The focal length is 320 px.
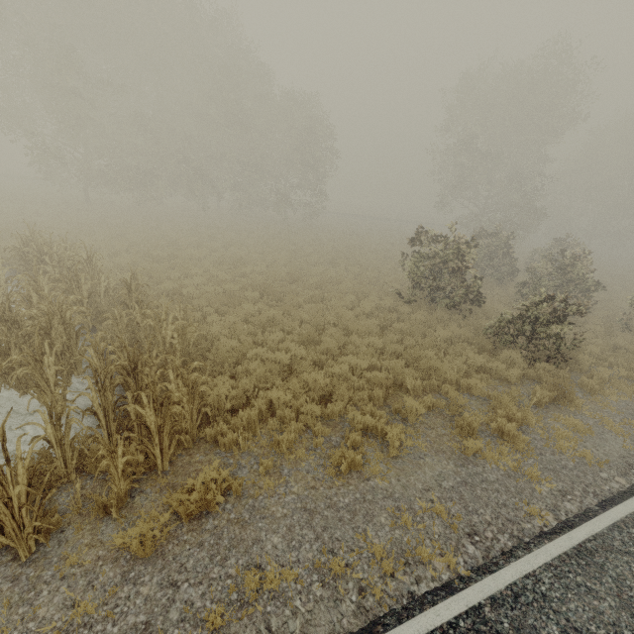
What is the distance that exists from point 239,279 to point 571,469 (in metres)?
11.7

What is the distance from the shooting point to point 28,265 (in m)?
11.1

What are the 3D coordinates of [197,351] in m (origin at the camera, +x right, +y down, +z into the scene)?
(-3.09, 0.88, 8.20)

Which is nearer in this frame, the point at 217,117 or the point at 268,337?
the point at 268,337

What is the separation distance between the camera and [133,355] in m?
5.66

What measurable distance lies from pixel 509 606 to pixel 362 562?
1816 mm

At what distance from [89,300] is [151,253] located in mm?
7333

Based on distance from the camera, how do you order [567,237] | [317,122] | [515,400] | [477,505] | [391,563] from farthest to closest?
[317,122], [567,237], [515,400], [477,505], [391,563]

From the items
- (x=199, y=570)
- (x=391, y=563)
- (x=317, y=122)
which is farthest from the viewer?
(x=317, y=122)

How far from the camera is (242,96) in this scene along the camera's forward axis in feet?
87.6

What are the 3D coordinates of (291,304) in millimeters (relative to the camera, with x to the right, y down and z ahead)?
(-899, -441, 11281)

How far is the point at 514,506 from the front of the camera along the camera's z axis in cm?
542

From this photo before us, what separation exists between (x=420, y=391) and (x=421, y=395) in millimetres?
102

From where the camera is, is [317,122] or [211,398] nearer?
[211,398]

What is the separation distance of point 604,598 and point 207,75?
3365 cm

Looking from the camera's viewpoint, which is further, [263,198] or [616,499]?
[263,198]

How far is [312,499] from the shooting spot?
505cm

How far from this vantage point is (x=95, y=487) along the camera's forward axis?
15.7 ft

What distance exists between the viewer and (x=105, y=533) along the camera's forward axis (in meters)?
4.21

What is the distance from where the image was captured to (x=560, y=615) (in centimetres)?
386

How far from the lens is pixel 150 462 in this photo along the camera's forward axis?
512 cm
